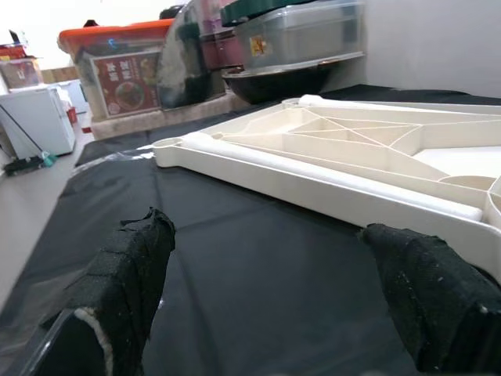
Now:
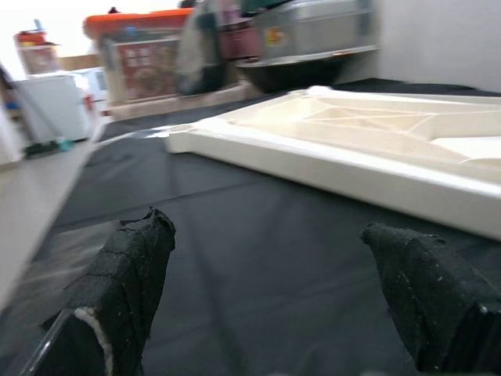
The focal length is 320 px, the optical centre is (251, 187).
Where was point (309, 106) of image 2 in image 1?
[298, 116]
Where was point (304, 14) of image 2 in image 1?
[289, 22]
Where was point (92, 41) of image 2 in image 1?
[69, 55]
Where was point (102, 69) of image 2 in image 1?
[81, 83]
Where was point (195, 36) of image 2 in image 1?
[177, 47]
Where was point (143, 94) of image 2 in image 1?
[125, 108]
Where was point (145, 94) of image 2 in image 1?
[127, 108]
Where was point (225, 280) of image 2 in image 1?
[216, 346]
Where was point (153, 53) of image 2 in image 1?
[134, 66]
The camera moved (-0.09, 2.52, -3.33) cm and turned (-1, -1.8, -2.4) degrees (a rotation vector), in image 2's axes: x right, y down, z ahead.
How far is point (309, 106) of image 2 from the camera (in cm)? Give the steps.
In image 1: (298, 116)
Lens distortion: small
Without the rotation = (298, 116) rotated by (1, 1.8, 2.4) degrees = (312, 112)
Parallax in y = 112 − 106 = 6 px, too small to triangulate
Estimated depth ≈ 65.2 cm
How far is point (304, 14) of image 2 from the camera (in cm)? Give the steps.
In image 1: (289, 22)
Lens distortion: small
Without the rotation = (289, 22) rotated by (1, 1.8, 2.4) degrees = (307, 16)
Parallax in x = 307 − 304 = 3 px, too small to triangulate
Estimated depth ≈ 82.5 cm
